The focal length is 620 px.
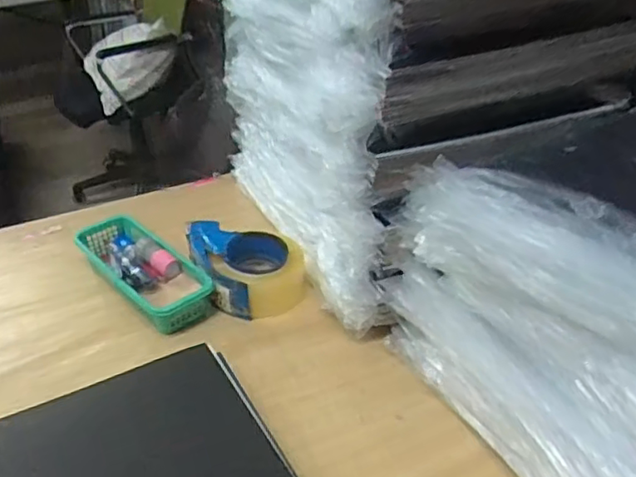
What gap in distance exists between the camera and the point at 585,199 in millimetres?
401

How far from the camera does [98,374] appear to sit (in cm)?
63.7

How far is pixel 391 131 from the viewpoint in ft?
1.924

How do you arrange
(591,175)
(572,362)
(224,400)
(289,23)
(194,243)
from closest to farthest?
(572,362) → (591,175) → (224,400) → (289,23) → (194,243)

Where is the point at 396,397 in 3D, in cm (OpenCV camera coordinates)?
(7.8, 16.3, 64.2)

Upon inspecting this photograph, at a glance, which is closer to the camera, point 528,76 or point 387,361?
point 528,76

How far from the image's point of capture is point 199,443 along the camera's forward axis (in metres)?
0.528

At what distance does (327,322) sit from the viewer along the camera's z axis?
0.752 metres

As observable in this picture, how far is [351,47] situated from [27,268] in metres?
0.534

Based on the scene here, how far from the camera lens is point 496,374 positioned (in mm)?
522

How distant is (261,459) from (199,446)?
5.8 cm

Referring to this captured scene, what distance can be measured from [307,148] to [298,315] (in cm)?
21.6

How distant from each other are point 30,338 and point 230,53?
19.15 inches

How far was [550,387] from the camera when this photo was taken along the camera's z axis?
468 mm

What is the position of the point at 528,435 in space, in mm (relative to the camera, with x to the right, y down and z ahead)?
(162, 154, 504)

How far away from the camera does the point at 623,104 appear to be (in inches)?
25.19

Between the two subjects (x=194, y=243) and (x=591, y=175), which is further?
(x=194, y=243)

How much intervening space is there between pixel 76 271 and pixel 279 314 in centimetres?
27.4

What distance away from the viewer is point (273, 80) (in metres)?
0.748

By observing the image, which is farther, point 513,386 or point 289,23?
point 289,23

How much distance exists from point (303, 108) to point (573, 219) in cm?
31.0

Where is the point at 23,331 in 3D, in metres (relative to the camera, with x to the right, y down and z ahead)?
(-0.349, 0.110, 0.690)

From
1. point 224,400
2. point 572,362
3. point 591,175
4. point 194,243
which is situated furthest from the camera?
point 194,243
